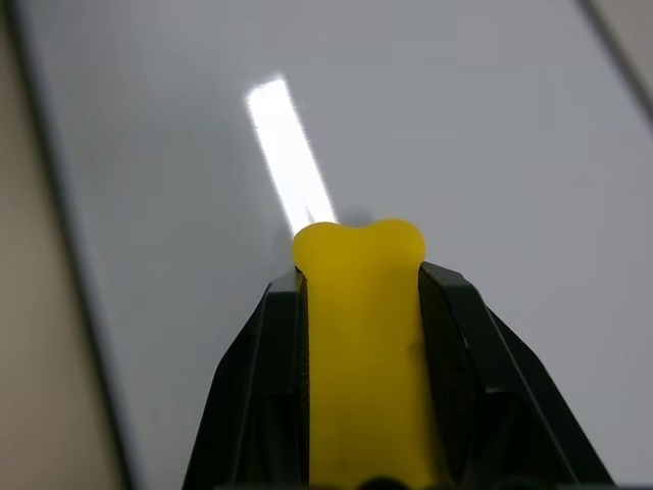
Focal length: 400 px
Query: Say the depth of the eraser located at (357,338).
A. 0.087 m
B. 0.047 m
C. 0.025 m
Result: A
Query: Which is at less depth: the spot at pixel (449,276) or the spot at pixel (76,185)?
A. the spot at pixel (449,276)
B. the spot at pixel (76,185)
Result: A
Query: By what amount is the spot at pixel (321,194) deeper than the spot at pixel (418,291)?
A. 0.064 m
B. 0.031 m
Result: B
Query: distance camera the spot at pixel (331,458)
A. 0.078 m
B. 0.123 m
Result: A
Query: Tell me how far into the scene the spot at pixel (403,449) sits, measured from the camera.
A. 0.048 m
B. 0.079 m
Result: B
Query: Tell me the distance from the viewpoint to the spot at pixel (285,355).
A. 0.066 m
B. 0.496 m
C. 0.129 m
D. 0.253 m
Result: A
